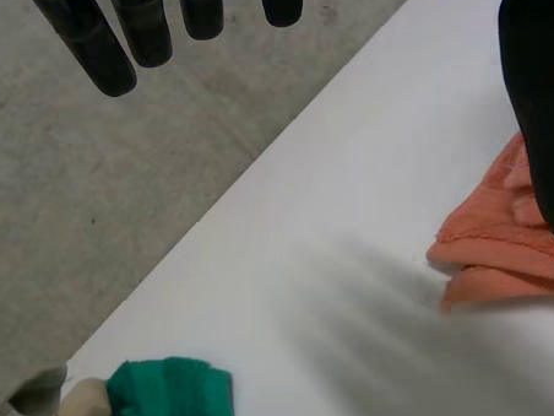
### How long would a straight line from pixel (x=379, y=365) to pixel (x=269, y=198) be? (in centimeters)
Around 29.4 centimeters

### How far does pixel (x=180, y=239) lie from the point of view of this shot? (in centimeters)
Around 65.6 centimeters

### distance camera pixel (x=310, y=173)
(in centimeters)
Around 52.0 centimeters

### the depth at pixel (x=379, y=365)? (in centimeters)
Around 28.1 centimeters

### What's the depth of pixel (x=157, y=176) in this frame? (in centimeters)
Around 62.9 centimeters

